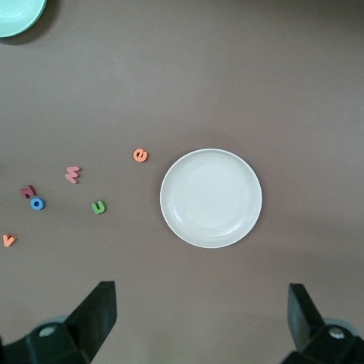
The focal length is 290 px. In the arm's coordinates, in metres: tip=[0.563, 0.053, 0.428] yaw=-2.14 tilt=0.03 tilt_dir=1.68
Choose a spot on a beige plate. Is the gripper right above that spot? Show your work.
Beige plate: pixel (211, 198)
Going straight down, the gripper lands at: (222, 184)
Offset right in the image ≈ -0.022 m
Offset up in the image ≈ -0.028 m
Image right, in the arm's axes = (cos(yaw), sin(yaw)) = (cos(-2.14), sin(-2.14)) = (-0.539, -0.842)
Image up, in the arm's axes = (-sin(yaw), cos(yaw)) = (0.842, -0.539)
Move = offset right × image right + offset up × image up = -0.022 × (-0.539, -0.842) + (-0.028) × (0.842, -0.539) = (-0.012, 0.034) m
Goal = tip + move = (0.563, 0.053) + (-0.012, 0.034) = (0.551, 0.087) m
Distance to move = √((-0.012)² + 0.034²) = 0.036 m
Lined up (within 0.02 m)? 0.036 ≥ 0.02, so no
